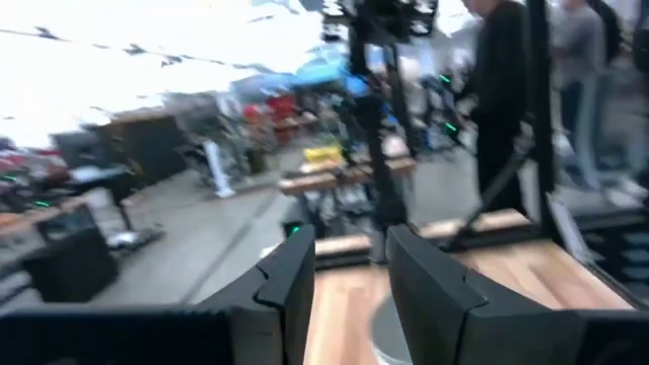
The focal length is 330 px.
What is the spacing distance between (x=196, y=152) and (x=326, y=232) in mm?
3502

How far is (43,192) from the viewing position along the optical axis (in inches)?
133.43

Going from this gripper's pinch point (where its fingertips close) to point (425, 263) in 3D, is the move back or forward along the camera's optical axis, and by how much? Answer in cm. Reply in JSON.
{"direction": "back", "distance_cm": 3.1}

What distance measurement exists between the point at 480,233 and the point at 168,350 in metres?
0.909

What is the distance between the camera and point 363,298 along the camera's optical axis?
71.2cm

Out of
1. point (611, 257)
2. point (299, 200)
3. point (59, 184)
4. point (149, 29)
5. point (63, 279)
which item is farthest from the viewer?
point (149, 29)

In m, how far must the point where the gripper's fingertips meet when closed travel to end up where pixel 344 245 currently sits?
0.856

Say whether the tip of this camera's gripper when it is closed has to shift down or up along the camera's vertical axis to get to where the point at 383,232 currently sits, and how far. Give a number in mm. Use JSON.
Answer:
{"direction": "down", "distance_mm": 99}

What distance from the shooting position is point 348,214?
9.710 feet

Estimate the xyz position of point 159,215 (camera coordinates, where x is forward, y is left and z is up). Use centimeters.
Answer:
(504.7, 258.0, -47.3)

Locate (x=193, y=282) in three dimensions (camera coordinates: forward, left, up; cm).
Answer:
(287.1, 117.4, -85.7)

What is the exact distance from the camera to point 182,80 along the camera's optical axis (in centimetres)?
485.1

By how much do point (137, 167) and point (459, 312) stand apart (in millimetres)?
5192

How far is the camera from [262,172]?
5.459 m

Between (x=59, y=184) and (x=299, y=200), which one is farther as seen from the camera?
(x=59, y=184)

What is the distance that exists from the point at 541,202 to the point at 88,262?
3.511 m

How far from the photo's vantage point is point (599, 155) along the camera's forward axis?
6.795 ft

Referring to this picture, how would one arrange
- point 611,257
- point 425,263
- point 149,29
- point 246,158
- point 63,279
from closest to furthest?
point 425,263
point 611,257
point 63,279
point 149,29
point 246,158

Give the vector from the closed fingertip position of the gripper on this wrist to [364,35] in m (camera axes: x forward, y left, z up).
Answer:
(0.413, -0.050, 0.257)

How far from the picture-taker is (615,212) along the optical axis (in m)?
0.780

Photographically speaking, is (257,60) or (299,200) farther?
(257,60)

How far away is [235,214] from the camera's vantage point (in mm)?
4488

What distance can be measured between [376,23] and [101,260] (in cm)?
356.8

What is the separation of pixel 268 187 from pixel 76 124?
2647 millimetres

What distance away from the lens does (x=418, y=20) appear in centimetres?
47.3

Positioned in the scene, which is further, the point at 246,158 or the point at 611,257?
the point at 246,158

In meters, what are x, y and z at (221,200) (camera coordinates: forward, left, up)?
(5.275, 1.691, -0.248)
